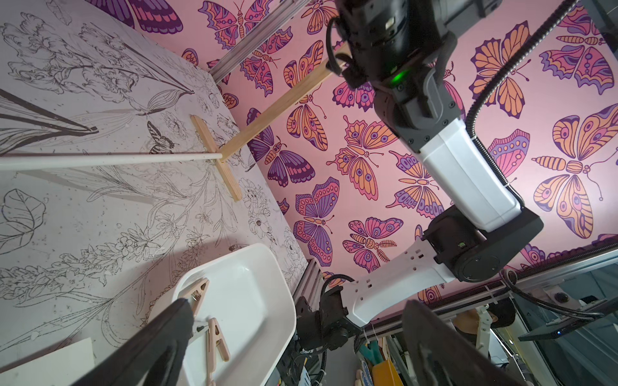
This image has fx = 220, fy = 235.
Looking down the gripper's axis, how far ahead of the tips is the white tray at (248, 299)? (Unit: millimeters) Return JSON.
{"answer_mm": 218}
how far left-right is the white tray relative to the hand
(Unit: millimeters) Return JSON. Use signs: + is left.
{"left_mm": 98}
